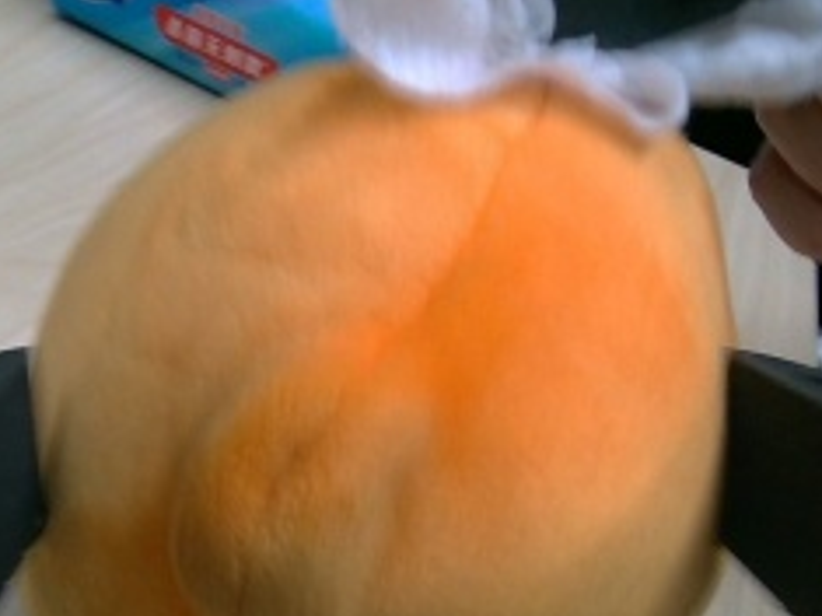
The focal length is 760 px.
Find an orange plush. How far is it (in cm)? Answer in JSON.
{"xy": [390, 323], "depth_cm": 7.4}
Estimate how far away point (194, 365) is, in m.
0.08
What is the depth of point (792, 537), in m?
0.08
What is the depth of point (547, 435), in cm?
7.5
